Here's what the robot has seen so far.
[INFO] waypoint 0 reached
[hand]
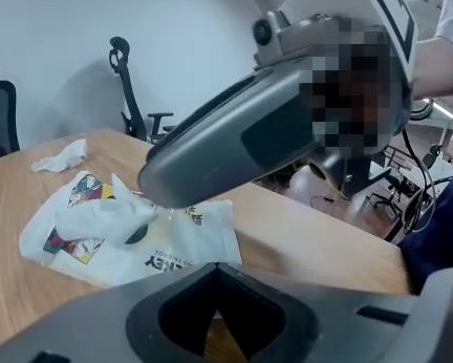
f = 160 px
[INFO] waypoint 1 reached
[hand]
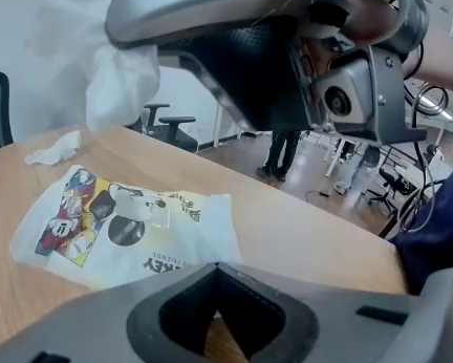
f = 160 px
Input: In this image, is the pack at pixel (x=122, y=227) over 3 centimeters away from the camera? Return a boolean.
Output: true
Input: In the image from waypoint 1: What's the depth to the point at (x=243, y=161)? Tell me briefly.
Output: It's about 247.1 centimeters away.
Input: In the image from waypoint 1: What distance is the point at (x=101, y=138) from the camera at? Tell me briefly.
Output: Roughly 29.6 centimeters from the viewpoint.
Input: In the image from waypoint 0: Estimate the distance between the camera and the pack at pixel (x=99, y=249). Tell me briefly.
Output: It's about 7.3 centimeters away.
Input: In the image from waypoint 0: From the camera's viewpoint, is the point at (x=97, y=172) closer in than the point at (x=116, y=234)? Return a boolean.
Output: false
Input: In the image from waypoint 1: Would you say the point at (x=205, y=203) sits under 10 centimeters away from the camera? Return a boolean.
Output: false
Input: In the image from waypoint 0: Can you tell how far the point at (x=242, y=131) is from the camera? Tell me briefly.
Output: 6.7 centimeters, roughly.
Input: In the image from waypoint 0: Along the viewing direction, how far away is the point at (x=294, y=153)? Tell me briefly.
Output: The point at (x=294, y=153) sits about 7.1 centimeters away.
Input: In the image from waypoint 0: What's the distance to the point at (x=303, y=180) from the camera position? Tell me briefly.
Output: It's about 256.3 centimeters away.
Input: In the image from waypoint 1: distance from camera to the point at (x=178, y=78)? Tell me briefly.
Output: About 150.9 centimeters from the camera.
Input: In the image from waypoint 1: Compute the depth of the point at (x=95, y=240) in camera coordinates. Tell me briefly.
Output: It's 7.0 centimeters away.
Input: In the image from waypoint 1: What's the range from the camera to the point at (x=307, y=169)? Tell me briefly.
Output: It's 278.1 centimeters away.
